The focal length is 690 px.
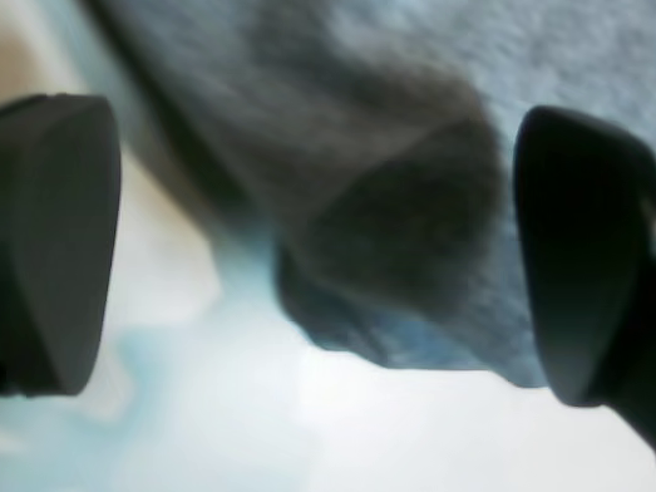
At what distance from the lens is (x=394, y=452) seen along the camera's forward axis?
0.637 ft

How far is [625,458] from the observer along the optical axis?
0.222m

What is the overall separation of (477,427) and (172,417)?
0.285 ft

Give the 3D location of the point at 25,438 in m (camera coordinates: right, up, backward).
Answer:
(-0.071, -0.045, -0.163)

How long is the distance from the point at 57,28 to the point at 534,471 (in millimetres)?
179

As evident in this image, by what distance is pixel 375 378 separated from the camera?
0.618ft

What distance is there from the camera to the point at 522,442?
0.207 m

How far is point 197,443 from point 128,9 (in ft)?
0.357

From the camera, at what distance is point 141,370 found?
0.169 m

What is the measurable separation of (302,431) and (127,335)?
0.053 meters

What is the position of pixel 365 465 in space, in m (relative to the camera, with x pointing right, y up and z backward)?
(0.010, -0.060, -0.192)

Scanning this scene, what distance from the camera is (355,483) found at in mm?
191

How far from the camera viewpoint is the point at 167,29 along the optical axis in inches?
4.53

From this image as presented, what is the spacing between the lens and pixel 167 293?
0.168 meters

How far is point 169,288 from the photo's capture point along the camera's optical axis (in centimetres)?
16.8

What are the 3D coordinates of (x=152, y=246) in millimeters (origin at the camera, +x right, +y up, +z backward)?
(-42, 0, -165)
